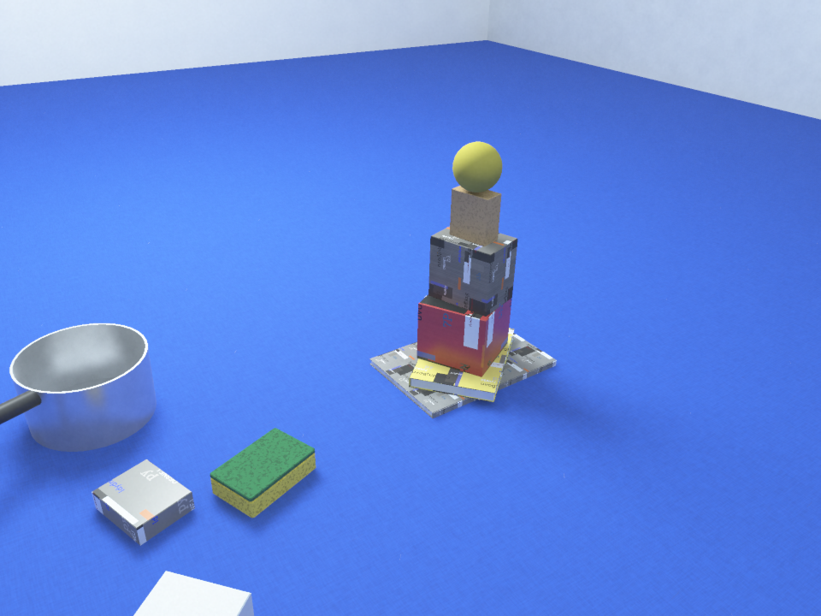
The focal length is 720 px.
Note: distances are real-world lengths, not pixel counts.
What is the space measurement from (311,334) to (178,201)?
2.334 ft

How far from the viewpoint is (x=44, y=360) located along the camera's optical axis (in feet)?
3.314

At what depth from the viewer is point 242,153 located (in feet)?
6.734

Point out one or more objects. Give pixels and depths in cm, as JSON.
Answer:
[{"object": "pot", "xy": [78, 370], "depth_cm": 105.3}]

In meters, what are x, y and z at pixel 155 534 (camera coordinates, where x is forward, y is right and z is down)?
(0.814, -0.288, 0.255)

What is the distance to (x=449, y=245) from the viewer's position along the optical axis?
3.302 feet

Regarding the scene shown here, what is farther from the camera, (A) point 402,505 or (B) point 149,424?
(B) point 149,424

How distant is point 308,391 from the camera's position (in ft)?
3.481

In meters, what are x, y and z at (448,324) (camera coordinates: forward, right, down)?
(1.039, 0.055, 0.024)

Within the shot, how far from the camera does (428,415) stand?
3.332 feet

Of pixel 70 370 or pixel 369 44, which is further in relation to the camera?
pixel 369 44

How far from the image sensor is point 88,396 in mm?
901

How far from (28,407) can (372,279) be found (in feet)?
2.168

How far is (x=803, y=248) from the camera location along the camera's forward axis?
154.2 centimetres

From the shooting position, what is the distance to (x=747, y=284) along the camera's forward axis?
1.390 metres

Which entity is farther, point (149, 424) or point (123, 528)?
point (149, 424)

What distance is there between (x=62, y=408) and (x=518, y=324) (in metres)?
0.715

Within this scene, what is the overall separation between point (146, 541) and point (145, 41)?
2.641 metres
